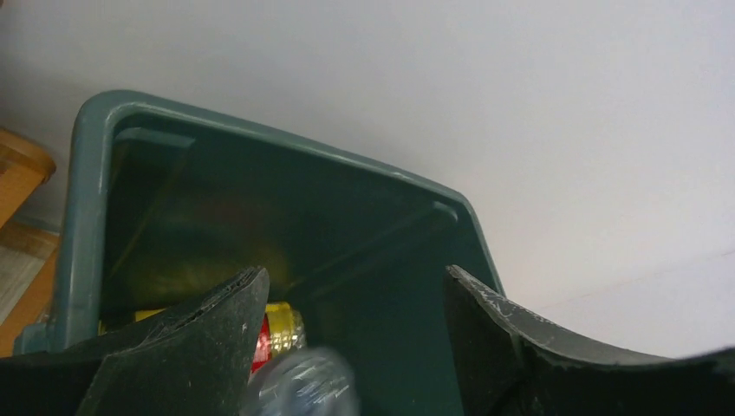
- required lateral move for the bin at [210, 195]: Left
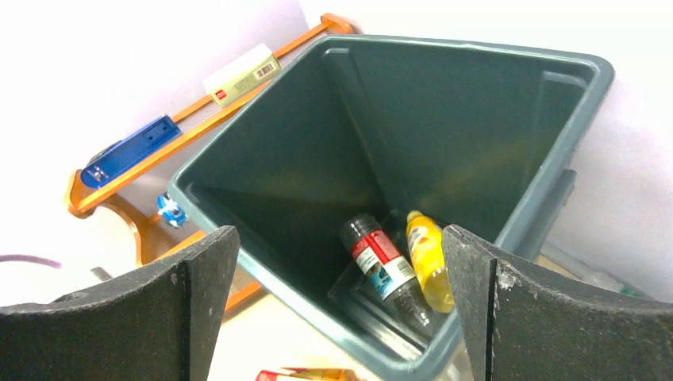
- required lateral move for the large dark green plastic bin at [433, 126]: Right
